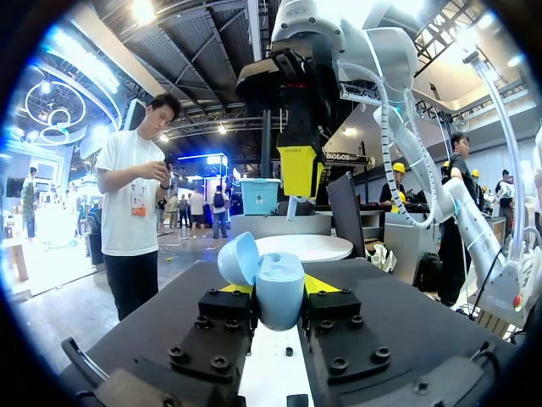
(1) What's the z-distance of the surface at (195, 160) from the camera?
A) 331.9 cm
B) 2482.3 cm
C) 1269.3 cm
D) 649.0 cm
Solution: D
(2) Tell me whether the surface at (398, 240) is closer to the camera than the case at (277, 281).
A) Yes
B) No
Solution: B
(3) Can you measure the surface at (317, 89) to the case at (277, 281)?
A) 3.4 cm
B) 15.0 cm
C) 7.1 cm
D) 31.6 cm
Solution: B
